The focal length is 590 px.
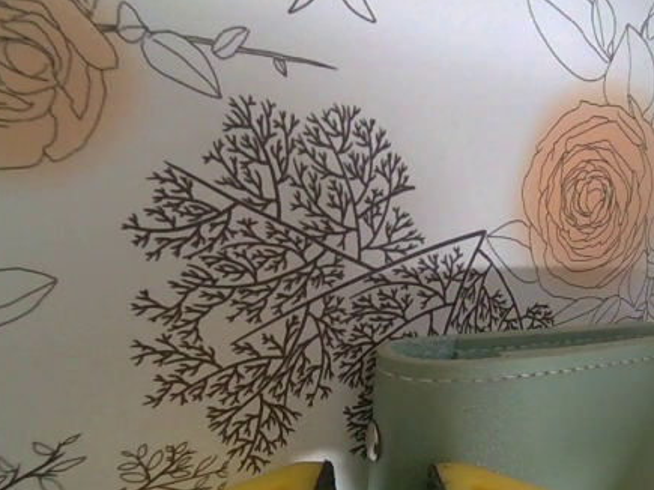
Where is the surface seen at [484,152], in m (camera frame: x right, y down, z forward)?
(0.029, -0.017, 0.106)

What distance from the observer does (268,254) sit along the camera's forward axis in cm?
9.3

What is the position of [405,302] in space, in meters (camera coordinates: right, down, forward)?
(0.014, 0.010, 0.104)

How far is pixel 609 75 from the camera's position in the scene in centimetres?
11.6

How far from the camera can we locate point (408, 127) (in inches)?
3.92

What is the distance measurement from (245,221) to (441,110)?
39mm

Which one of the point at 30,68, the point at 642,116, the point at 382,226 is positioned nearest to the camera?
the point at 30,68

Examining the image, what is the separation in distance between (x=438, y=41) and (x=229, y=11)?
0.116 ft

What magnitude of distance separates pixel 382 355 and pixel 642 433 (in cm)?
5.4

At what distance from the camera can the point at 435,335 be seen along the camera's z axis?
10.7cm

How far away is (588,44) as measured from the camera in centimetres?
11.2

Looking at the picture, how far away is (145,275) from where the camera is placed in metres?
0.086

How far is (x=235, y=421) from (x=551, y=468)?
55 mm

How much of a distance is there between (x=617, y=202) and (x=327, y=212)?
0.219ft

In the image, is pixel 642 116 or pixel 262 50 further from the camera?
pixel 642 116

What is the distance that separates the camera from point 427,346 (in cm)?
10.4

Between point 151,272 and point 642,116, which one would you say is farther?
point 642,116

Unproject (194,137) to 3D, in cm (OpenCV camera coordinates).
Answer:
(-1.9, -1.5, 8.7)

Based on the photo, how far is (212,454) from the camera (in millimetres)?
93

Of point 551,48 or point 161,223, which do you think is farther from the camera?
point 551,48

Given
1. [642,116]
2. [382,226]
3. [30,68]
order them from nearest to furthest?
1. [30,68]
2. [382,226]
3. [642,116]

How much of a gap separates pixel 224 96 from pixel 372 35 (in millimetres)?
26

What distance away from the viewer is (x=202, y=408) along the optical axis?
3.61 inches
